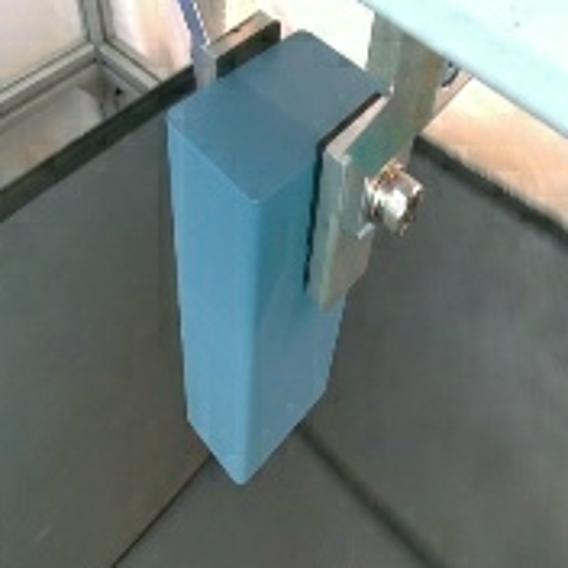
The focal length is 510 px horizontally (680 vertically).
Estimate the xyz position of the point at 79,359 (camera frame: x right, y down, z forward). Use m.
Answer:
(-0.155, 0.043, 0.371)

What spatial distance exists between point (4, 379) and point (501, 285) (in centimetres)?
36.5

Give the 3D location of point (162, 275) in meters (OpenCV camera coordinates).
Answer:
(-0.100, -0.005, 0.414)

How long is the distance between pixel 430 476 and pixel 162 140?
0.296 metres

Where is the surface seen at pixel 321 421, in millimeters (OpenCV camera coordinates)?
(32, 90, 439)

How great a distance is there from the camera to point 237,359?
0.146 metres

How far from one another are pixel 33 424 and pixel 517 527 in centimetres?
35.5

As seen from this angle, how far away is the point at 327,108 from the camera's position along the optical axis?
0.133 metres

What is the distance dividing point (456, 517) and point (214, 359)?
296mm

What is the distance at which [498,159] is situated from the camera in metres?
0.504

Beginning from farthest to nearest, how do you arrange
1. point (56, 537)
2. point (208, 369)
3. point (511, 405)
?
point (511, 405) > point (56, 537) > point (208, 369)

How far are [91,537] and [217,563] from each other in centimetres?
9.9

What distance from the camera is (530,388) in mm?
372

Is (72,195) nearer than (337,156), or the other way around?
(337,156)

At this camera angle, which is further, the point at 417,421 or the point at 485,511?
the point at 417,421

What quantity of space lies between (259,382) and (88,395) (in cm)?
26.4

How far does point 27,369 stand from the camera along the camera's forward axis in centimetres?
34.9

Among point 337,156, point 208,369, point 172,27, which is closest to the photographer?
point 337,156

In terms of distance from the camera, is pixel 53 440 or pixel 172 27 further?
pixel 172 27

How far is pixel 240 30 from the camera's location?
143 mm

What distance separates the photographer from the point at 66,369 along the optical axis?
0.365 meters

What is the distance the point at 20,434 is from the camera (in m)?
0.344

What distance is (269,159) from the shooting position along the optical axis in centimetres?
12.0
